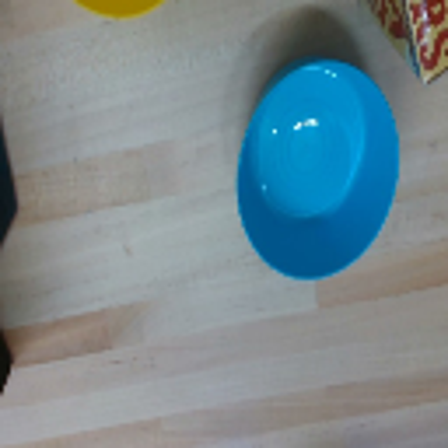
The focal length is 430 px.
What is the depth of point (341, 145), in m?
0.346
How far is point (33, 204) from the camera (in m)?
0.366
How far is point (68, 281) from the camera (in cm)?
39.4
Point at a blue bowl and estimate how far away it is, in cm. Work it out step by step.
Pixel: (320, 166)
Endpoints: (239, 169), (397, 169)
Size in the image = 397 − 239 = 158 px
True size ≈ 11.8 cm
Depth = focal length × true size / size in the image = 430 × 11.8 / 158 = 32.1 cm
